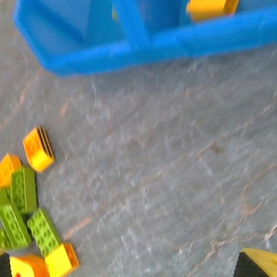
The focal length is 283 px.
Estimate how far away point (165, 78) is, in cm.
33.3
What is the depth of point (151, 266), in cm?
29.7
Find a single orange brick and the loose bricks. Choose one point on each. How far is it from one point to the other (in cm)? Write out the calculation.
Single orange brick: at (40, 148), depth ≈ 40.0 cm
Loose bricks: at (21, 215), depth ≈ 40.4 cm
Gap in the image plane ≈ 10.0 cm
Depth gap = 40.4 - 40.0 = 0.4 cm
Total distance = √(gap in the image plane² + depth gap²) = √(10.0² + 0.4²) = 10.0 cm
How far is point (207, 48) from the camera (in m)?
0.274
